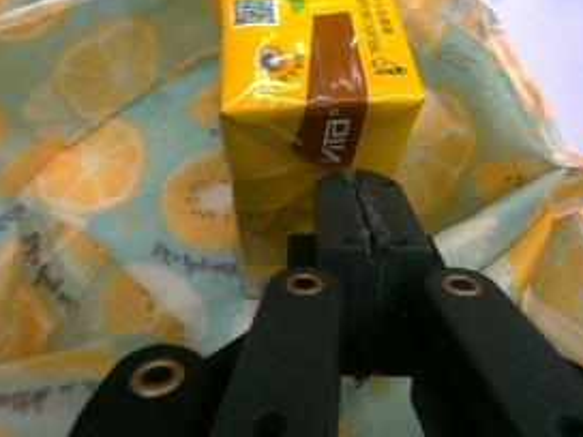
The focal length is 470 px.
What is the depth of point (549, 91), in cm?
24.7
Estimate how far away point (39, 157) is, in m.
0.193
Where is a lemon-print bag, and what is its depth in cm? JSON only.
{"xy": [46, 217], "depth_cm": 16.4}
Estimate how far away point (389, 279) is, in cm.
7.6
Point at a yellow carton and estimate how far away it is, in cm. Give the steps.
Pixel: (320, 82)
Endpoints: (221, 109), (418, 107)
Size in the image = √((418 - 221)² + (109 - 107)²) = 197 px
Actual size ≈ 3.8 cm
Depth = focal length · actual size / size in the image = 470 · 3.8 / 197 = 9.1 cm
